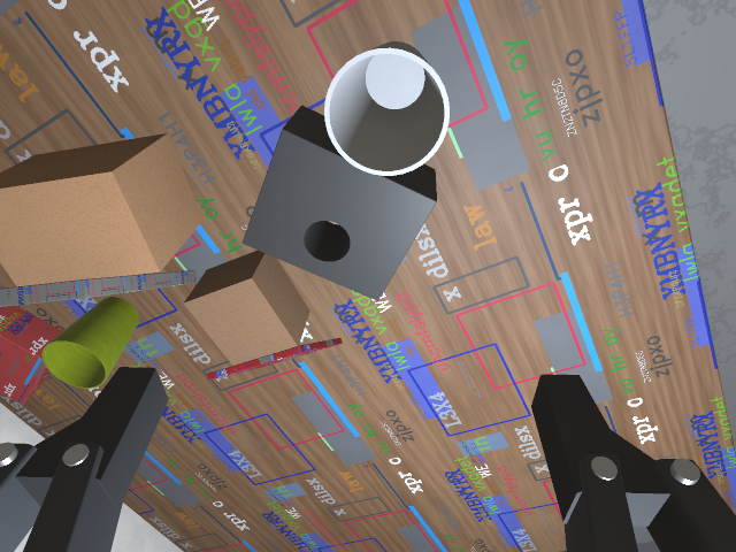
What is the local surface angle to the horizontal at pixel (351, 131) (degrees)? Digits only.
84
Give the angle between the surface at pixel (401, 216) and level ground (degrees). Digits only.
0
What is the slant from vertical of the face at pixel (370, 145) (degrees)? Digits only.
6
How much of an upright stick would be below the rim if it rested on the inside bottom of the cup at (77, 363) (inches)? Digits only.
3
